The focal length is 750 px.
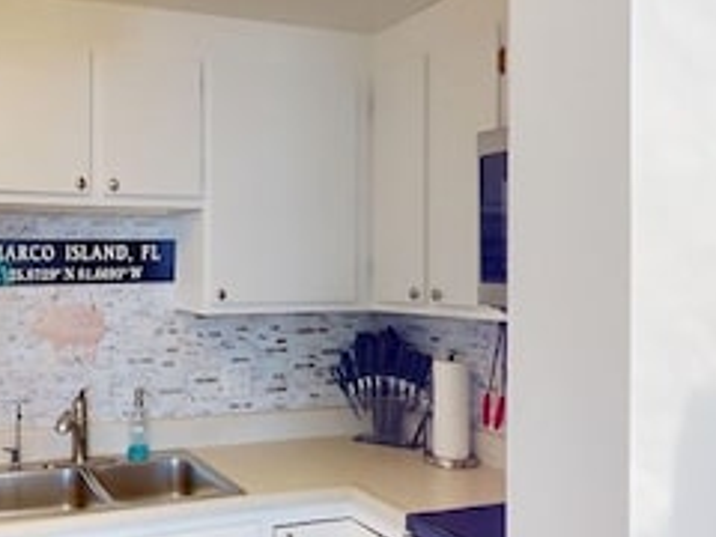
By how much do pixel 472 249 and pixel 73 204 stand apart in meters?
1.13

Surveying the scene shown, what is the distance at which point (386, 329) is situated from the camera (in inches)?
114

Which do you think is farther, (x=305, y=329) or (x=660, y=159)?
(x=305, y=329)

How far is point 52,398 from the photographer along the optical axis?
7.28ft

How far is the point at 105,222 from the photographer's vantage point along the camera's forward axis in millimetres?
2348

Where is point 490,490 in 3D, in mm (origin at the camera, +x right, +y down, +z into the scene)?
(322, 620, 2269)

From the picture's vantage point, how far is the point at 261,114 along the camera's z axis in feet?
7.97

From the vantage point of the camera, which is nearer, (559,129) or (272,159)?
(559,129)

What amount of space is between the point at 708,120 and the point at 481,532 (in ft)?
3.82

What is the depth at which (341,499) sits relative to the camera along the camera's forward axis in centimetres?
214

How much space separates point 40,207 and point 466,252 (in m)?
1.23

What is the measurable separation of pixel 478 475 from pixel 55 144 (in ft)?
5.19

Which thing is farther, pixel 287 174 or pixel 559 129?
pixel 287 174

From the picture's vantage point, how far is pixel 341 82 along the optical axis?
102 inches

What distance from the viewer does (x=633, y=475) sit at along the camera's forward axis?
61 centimetres

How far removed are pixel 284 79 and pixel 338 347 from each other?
998 mm

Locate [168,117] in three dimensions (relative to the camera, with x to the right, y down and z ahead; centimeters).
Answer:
(-60, -47, 223)

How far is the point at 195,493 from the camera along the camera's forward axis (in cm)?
213

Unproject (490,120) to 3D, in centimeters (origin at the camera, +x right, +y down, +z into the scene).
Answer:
(31, -39, 217)

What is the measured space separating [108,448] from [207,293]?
0.60m

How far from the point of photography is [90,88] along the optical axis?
2084mm
